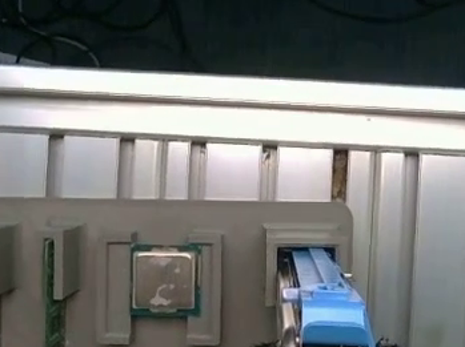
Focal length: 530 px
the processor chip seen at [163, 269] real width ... 33 mm
